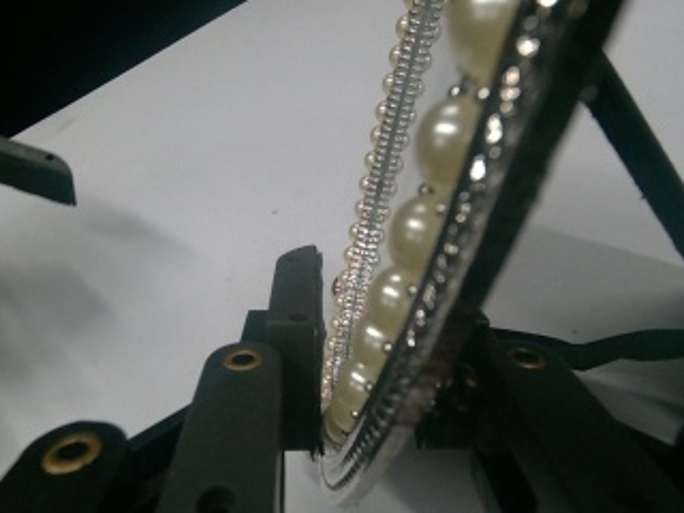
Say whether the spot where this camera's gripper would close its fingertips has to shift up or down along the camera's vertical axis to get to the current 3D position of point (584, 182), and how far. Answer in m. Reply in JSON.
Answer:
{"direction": "up", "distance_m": 0.036}

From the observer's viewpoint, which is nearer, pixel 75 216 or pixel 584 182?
pixel 584 182

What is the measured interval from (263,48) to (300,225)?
24.6 centimetres

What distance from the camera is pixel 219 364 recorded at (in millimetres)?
68

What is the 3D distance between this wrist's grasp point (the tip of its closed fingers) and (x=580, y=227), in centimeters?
10.6

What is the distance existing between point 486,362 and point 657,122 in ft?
0.624

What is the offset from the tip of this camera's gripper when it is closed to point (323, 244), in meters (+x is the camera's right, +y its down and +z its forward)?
(-0.011, -0.011, 0.087)

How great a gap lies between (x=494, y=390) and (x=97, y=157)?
324 mm

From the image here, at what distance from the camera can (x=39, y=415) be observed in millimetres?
168

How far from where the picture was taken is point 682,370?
132mm

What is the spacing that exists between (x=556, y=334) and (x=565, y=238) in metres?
0.043

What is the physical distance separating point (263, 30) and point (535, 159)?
1.407 ft

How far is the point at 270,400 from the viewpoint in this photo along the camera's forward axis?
60mm

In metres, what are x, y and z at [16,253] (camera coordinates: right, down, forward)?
(-0.183, -0.002, 0.250)

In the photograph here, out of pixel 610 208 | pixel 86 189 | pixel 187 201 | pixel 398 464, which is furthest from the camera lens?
pixel 86 189

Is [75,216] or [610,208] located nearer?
[610,208]

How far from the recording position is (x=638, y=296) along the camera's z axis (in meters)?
0.151

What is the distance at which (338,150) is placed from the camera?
249 mm

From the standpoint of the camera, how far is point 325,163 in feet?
0.797

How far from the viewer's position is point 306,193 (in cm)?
22.9

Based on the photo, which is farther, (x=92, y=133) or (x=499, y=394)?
(x=92, y=133)

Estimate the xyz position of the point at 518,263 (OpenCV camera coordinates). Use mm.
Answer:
(63, 3, 170)

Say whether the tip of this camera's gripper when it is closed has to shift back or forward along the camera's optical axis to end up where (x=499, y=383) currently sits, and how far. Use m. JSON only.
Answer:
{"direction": "back", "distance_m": 0.045}

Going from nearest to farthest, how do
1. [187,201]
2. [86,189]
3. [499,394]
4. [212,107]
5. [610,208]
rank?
[499,394] < [610,208] < [187,201] < [86,189] < [212,107]

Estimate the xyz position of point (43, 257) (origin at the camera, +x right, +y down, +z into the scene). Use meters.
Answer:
(-0.162, 0.001, 0.242)

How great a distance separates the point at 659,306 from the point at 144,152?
288 millimetres

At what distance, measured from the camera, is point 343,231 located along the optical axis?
203 mm
